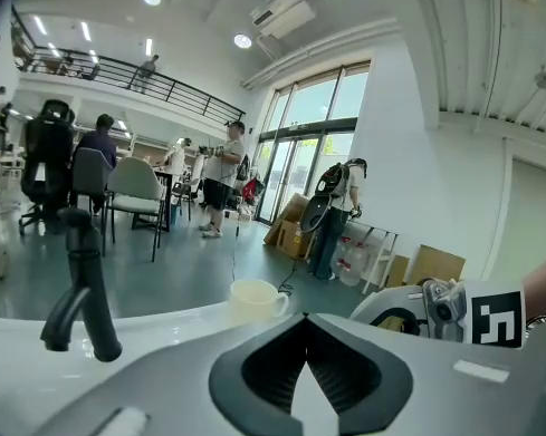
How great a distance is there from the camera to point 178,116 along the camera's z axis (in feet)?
14.371

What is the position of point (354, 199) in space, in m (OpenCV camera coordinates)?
(0.859, -0.215, 1.642)

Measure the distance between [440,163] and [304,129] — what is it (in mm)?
3004

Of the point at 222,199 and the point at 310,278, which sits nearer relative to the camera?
the point at 310,278

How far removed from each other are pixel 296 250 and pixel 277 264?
1.325 feet

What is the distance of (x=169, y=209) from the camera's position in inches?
82.12

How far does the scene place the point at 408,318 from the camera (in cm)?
12.1

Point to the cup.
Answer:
(256,299)

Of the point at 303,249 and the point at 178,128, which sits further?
the point at 178,128

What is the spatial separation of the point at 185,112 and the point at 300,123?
135.42 inches

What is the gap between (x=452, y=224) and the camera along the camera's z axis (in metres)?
1.318

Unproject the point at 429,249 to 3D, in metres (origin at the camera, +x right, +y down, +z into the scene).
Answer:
(1.896, 0.361, 1.485)

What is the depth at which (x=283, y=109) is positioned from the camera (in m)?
4.612

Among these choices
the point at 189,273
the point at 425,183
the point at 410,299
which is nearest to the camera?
the point at 410,299

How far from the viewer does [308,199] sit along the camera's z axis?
8.490 ft

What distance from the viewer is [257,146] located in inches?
206.55

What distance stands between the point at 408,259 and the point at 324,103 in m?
3.795

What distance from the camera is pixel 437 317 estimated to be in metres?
0.095
